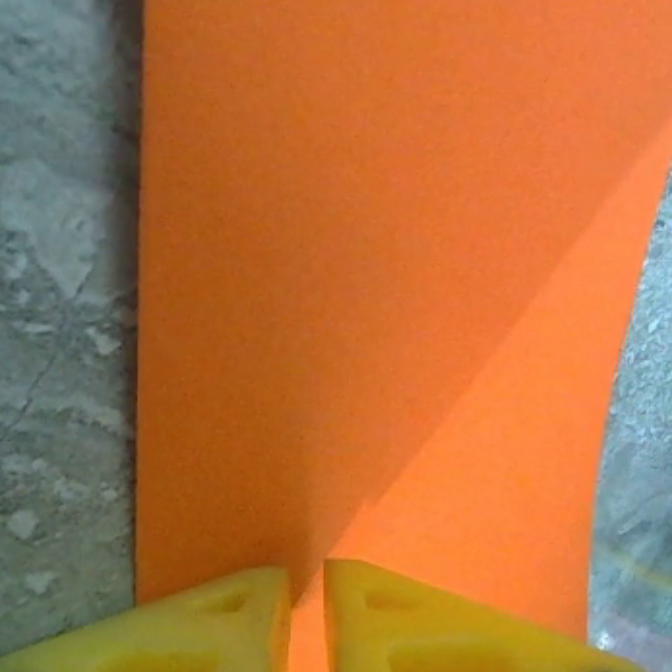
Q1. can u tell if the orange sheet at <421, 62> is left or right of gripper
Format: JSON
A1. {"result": "right"}

